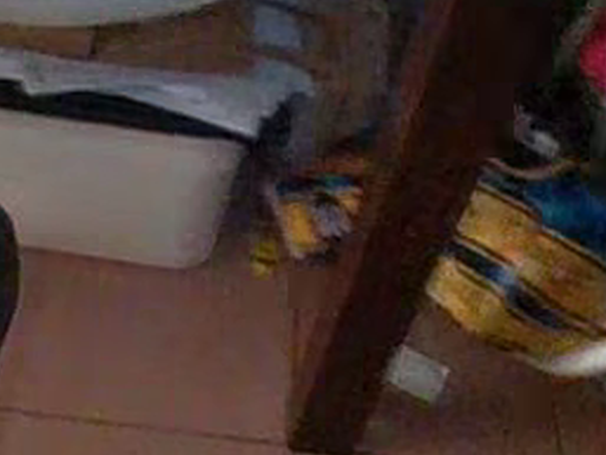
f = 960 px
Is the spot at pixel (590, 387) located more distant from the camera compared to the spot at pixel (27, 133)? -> yes
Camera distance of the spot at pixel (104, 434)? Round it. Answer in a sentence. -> Seen from the camera, the spot at pixel (104, 434) lies at a depth of 88 centimetres.
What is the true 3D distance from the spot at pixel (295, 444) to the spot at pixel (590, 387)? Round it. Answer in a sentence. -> The estimated distance from the spot at pixel (590, 387) to the spot at pixel (295, 444) is 32 centimetres.
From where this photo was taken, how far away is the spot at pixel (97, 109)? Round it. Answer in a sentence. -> The spot at pixel (97, 109) is at a depth of 85 centimetres.
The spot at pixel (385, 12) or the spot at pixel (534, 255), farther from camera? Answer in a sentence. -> Between the spot at pixel (385, 12) and the spot at pixel (534, 255), the object deeper in the scene is the spot at pixel (385, 12).
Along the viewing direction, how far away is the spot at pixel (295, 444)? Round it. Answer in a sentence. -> The spot at pixel (295, 444) appears at a camera distance of 89 centimetres.
